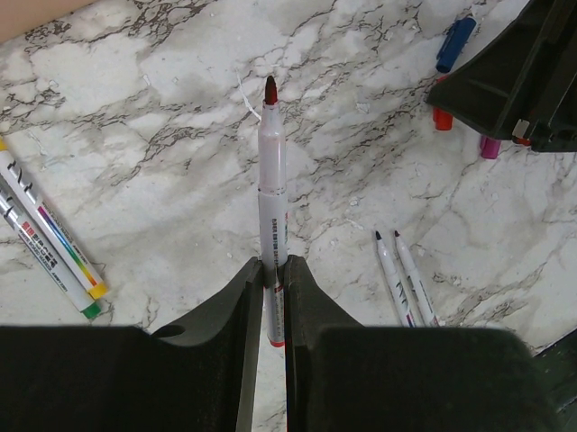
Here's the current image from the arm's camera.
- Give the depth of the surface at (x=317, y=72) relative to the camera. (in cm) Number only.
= 24.5
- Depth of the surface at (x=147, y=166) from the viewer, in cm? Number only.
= 22.4
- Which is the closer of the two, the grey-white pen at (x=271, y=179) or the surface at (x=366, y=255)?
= grey-white pen at (x=271, y=179)
